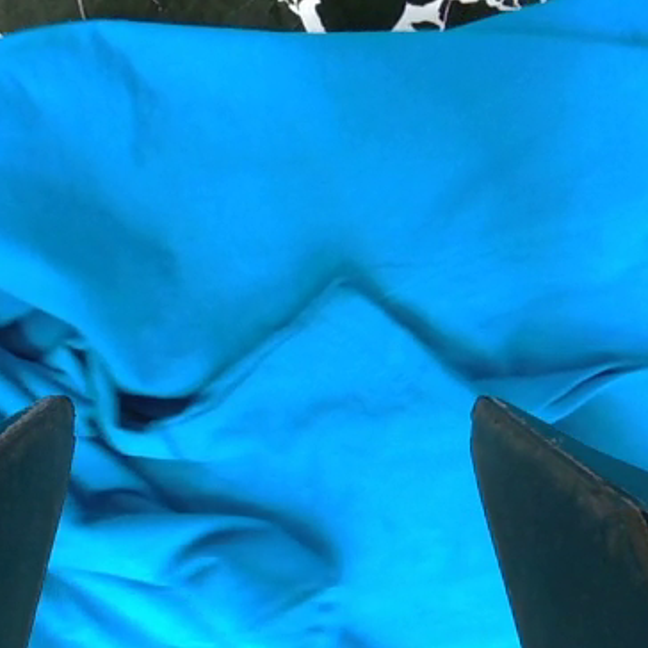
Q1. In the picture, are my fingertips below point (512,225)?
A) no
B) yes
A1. B

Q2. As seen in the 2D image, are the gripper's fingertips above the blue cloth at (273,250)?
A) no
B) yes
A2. A

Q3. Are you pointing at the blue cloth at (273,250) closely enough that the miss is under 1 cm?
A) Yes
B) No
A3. B

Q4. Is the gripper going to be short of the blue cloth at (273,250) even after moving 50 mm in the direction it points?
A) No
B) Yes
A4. B

